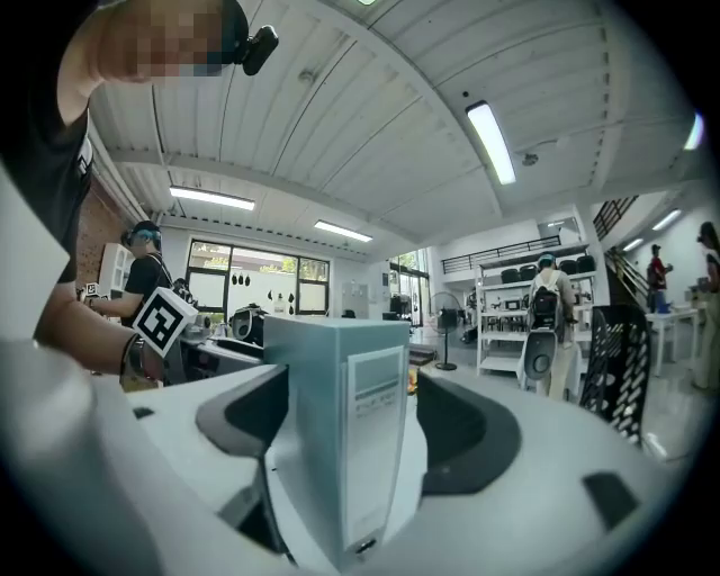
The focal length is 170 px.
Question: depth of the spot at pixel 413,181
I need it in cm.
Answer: 207 cm from the camera.

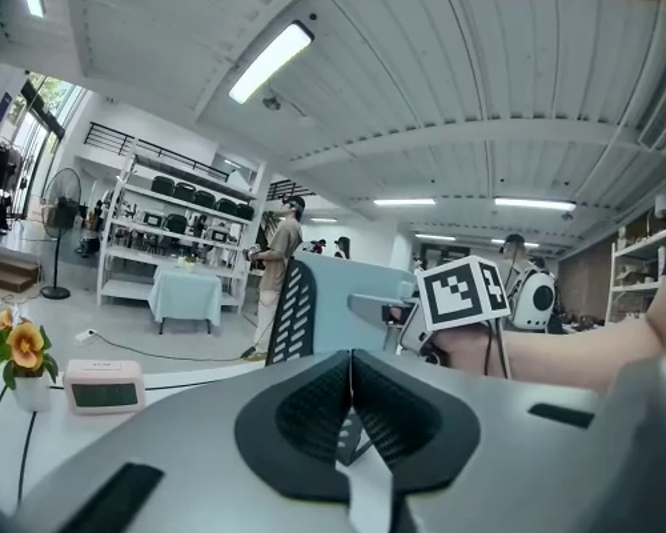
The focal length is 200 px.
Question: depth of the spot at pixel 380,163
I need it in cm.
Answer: 300 cm from the camera.

